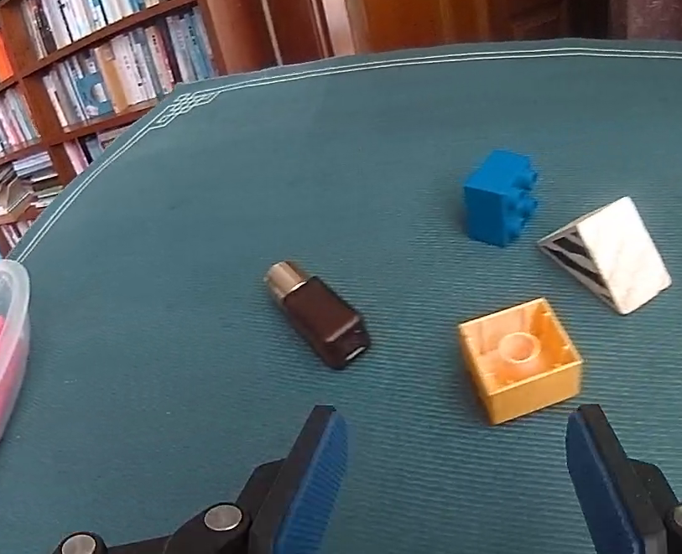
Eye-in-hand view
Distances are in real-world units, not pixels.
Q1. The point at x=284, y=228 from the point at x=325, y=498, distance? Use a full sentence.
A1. The distance of the point at x=284, y=228 from the point at x=325, y=498 is about 0.205 meters.

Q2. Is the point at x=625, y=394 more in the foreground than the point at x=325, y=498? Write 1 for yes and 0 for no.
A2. 0

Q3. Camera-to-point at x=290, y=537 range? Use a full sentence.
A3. The estimated depth of the point at x=290, y=537 from the camera is 0.078 meters.

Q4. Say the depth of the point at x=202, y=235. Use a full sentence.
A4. Along the camera's viewing axis, the point at x=202, y=235 is 0.310 meters out.

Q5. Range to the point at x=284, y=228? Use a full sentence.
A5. The distance from the camera to the point at x=284, y=228 is 0.288 meters.

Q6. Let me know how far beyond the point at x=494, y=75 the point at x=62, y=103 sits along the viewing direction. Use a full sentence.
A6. Along the optical axis, the point at x=62, y=103 is offset behind the point at x=494, y=75 by 1.041 meters.

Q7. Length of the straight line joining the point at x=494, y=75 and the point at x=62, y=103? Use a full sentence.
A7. The estimated distance from the point at x=62, y=103 to the point at x=494, y=75 is 1.522 meters.

